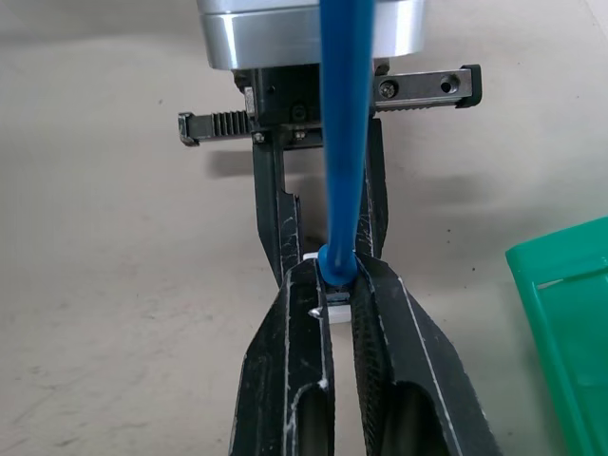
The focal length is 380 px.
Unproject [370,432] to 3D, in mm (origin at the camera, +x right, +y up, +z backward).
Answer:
(13, -38, -69)

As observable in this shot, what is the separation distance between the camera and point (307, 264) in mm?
84

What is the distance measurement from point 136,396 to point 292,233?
8.1cm

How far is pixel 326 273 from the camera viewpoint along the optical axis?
8.4cm

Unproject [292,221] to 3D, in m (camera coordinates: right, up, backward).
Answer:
(-0.002, 0.002, -0.124)

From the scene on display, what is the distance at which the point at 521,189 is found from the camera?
0.528 ft

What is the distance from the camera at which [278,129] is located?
12.4 cm

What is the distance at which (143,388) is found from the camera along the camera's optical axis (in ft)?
0.434

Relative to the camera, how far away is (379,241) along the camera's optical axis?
0.127 m

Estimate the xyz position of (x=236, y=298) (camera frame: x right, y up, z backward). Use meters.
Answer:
(-0.024, -0.027, -0.143)

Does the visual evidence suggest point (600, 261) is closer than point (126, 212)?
Yes

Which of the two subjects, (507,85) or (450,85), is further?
(507,85)

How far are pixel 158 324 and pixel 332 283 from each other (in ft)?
0.277

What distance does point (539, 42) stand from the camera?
19.0 centimetres

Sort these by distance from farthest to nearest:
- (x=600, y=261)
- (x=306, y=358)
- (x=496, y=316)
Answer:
(x=496, y=316), (x=600, y=261), (x=306, y=358)

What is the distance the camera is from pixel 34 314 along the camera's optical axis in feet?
0.456

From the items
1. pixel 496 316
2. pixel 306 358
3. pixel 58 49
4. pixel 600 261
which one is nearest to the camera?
pixel 306 358

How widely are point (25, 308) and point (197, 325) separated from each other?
0.066 meters

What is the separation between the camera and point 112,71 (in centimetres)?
17.6

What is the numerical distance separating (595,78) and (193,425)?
238mm

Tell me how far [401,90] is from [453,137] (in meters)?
0.057

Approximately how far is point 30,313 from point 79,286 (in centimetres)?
1.9

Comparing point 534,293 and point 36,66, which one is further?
point 36,66
